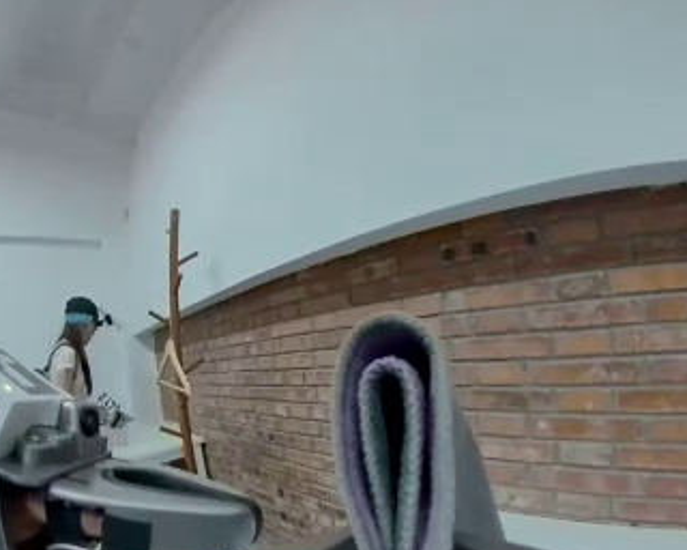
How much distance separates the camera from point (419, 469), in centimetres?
7cm

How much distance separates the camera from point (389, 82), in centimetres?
79cm

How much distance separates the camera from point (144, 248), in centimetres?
210cm

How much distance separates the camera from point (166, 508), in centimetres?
12cm

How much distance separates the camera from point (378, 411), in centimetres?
9cm

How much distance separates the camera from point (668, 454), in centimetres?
36cm

